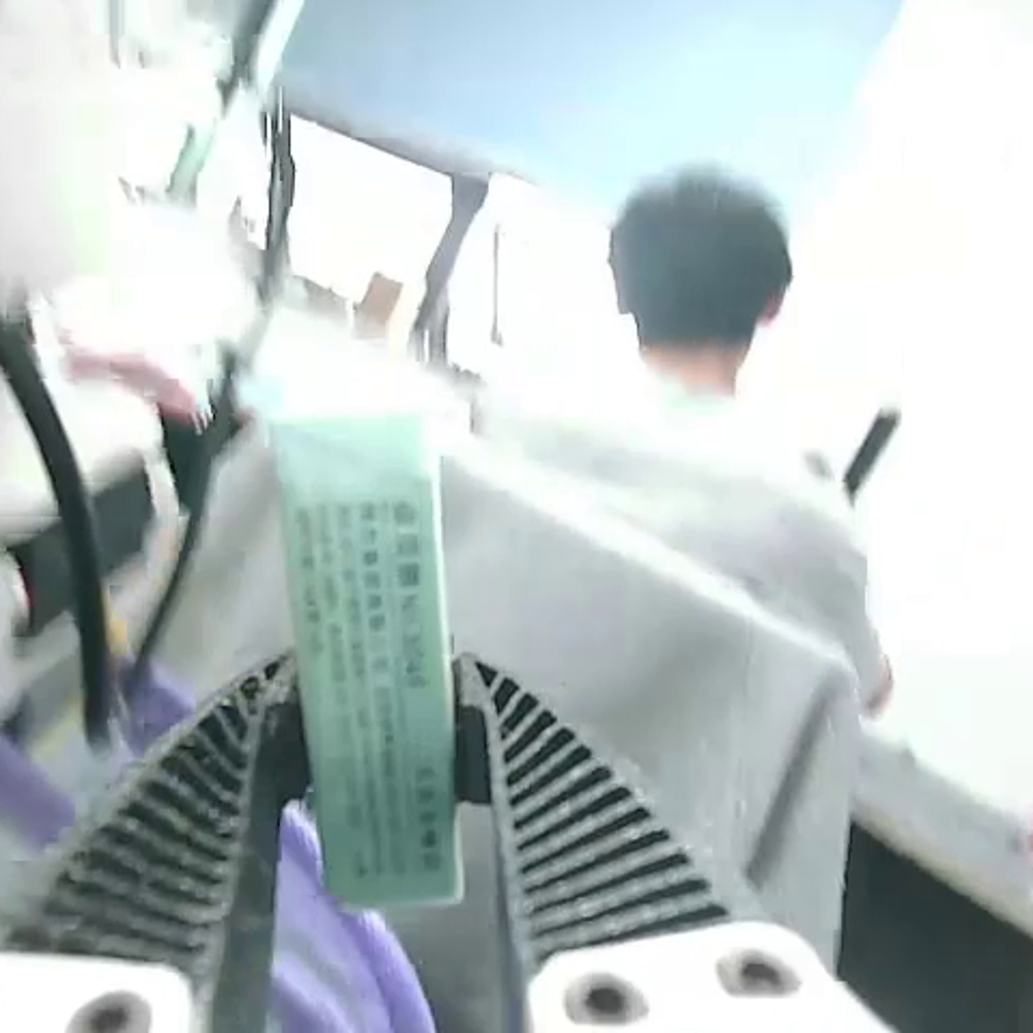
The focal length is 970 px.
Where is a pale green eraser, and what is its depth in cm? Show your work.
Pixel: (356, 474)
Edge pixels: (299, 664), (447, 654)
Apparent span = √((447 - 299)² + (664 - 654)²) = 148 px
Real span ≈ 1.7 cm
Distance = focal length × real span / apparent span = 970 × 1.7 / 148 = 11.1 cm
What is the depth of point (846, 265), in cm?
195.5
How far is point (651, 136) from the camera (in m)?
2.110
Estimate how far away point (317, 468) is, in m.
0.108
